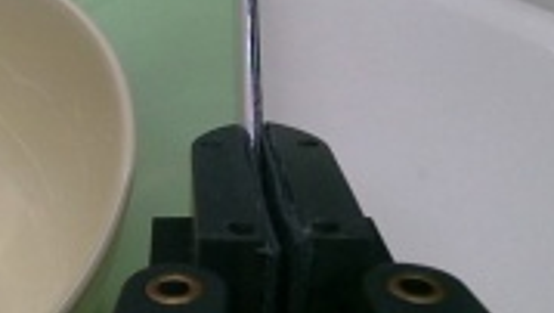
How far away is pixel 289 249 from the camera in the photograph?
0.082m

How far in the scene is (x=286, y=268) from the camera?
0.083 meters

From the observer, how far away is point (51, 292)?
0.172 metres

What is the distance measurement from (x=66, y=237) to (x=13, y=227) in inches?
0.60

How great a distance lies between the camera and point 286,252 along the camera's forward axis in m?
0.083

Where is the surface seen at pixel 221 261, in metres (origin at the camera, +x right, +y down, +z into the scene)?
(-0.007, 0.012, 0.078)

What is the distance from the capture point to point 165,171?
7.89 inches

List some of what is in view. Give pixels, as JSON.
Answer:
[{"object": "square white ceramic plate", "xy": [484, 144]}]

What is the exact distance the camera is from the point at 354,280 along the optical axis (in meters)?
0.078

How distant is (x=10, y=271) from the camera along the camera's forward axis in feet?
0.571

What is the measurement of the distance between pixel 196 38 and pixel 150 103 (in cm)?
3.5

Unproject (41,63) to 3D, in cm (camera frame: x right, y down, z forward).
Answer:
(-5.8, -2.3, 15.9)

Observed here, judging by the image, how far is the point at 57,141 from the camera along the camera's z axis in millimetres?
174
